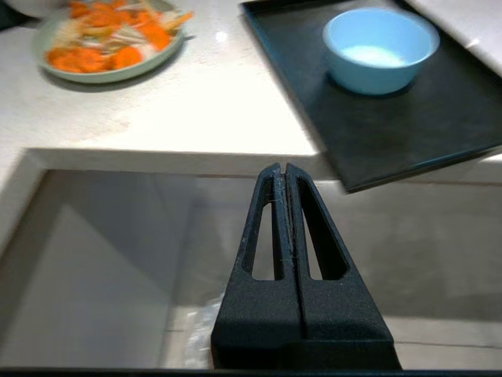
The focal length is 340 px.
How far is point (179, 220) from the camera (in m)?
1.001
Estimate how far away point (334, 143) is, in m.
0.349
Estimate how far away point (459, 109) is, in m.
0.377
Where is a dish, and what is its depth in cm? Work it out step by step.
Location: (101, 42)
Edges: (33, 43), (181, 39)
Size in pixels = sqrt((181 - 33)^2 + (43 - 39)^2) = 148 px
Real size ≈ 18.9 cm
Depth = focal length * real size / size in pixels = 340 * 18.9 / 148 = 43.4 cm
